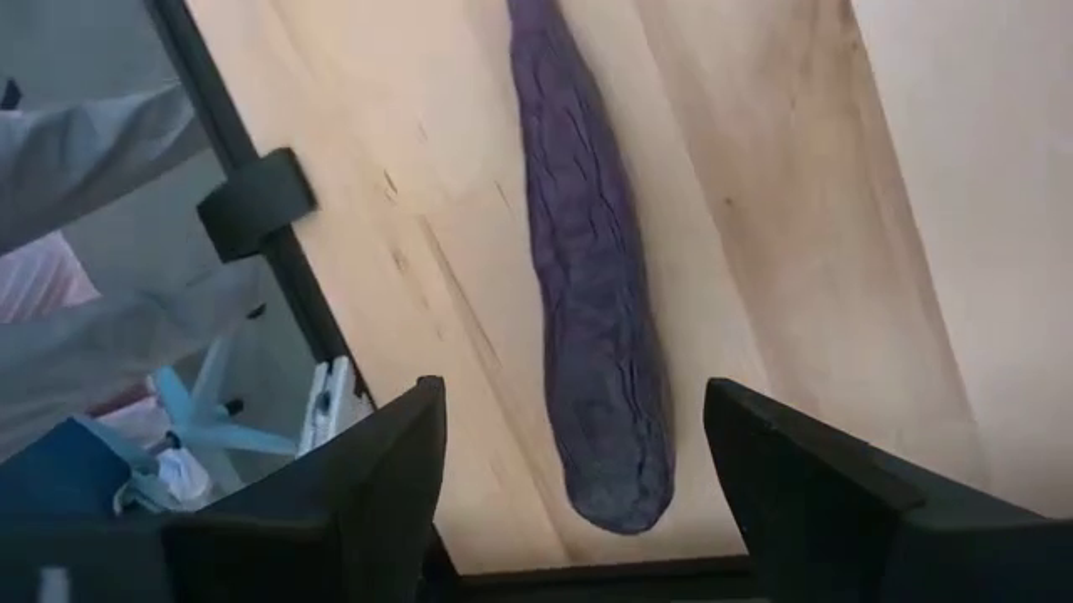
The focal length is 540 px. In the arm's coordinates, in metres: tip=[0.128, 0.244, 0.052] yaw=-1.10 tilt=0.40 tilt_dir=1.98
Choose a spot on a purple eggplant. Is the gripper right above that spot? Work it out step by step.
Purple eggplant: at (597, 319)
Going straight down, the gripper lands at: (642, 314)
Error right in the image ~ -0.012 m
Error up in the image ~ -0.002 m
Image right, in the arm's axes = (cos(yaw), sin(yaw)) = (cos(-1.10), sin(-1.10)) = (0.454, -0.891)
Image up, in the arm's axes = (-sin(yaw), cos(yaw)) = (0.891, 0.454)
Move = error right * image right + error up * image up = -0.012 * (0.454, -0.891) + (-0.002) * (0.891, 0.454) = (-0.007, 0.010) m
Goal = tip + move = (0.128, 0.244) + (-0.007, 0.010) = (0.121, 0.254) m
Length of the move = sqrt((-0.007)**2 + 0.010**2) = 0.012 m
Lined up (within 0.02 m)? 0.012 < 0.02, so yes
